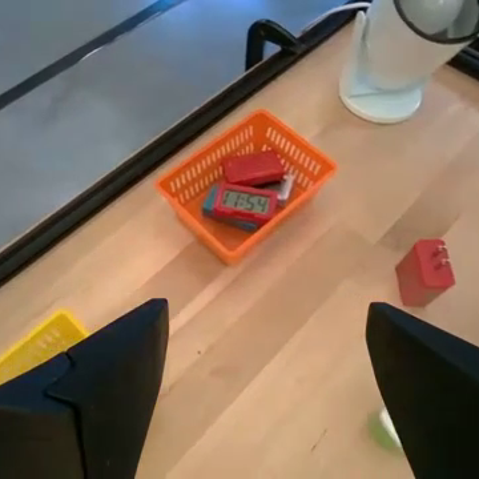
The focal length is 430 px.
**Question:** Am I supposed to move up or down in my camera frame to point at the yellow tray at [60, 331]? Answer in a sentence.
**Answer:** For the jaws to point directly at the yellow tray at [60, 331], the camera frame direction is down.

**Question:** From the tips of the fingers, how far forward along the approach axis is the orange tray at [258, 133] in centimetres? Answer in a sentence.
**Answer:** Depth-wise, along the approach, the orange tray at [258, 133] lies in front of the fingers by 40.2 cm.

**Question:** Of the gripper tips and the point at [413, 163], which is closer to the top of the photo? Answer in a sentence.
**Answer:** The point at [413, 163] is nearer the top of the photo than the gripper tips.

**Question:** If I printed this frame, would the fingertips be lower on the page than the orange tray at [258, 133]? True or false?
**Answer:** True.

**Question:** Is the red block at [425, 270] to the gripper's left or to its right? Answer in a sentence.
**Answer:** Measured against the claw, the red block at [425, 270] lies right.

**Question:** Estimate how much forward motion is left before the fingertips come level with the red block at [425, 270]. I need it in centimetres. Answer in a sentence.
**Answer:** For the fingertips to be even with the red block at [425, 270], the arm must advance 25.5 cm.

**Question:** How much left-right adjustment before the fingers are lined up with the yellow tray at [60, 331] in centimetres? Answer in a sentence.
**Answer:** Centering the tool tip on the yellow tray at [60, 331] calls for a sideways translation of 15.1 cm to the left.

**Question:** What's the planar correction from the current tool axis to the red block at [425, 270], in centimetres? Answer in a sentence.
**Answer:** The sideways and vertical offset from the gripper's axis to the red block at [425, 270] is 16.6 cm to the right and 9.7 cm down.

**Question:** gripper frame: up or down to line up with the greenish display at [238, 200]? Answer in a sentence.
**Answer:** To aim directly at the greenish display at [238, 200], the end effector must shift, in its own frame, down.

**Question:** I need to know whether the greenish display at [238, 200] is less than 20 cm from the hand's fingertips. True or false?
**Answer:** False

